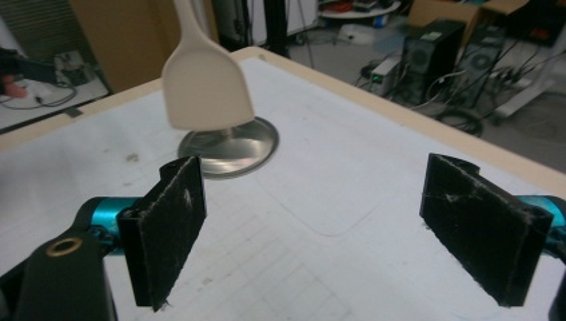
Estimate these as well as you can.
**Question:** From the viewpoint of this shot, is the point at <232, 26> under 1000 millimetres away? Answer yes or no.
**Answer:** No.

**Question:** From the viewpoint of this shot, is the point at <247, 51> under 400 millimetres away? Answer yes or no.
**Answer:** No.

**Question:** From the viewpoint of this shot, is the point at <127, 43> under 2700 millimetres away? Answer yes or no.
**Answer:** Yes.

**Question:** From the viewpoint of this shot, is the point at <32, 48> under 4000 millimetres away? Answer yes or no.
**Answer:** Yes.

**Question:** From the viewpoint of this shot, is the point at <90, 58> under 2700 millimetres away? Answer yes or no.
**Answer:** Yes.

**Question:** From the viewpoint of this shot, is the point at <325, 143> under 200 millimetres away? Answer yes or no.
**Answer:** No.

